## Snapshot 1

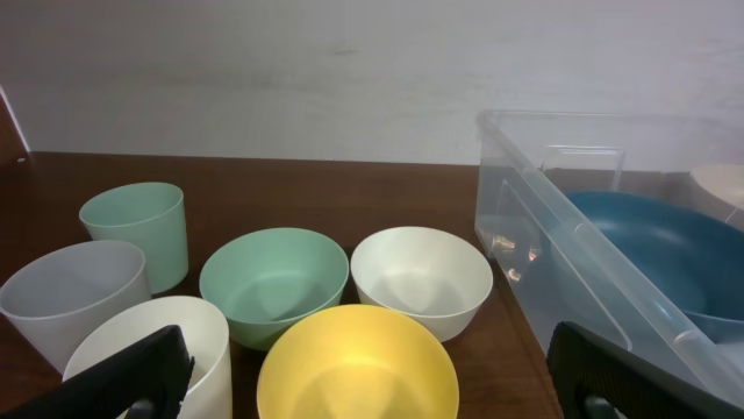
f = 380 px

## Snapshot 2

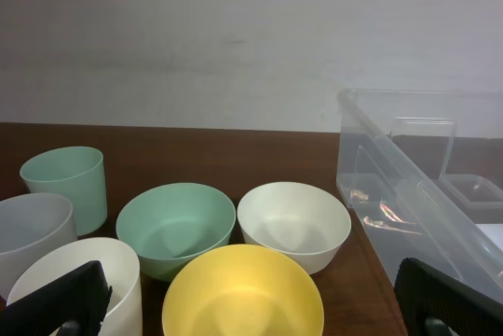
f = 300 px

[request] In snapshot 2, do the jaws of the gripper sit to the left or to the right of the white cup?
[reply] Right
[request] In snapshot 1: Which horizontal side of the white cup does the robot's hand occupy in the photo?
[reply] Right
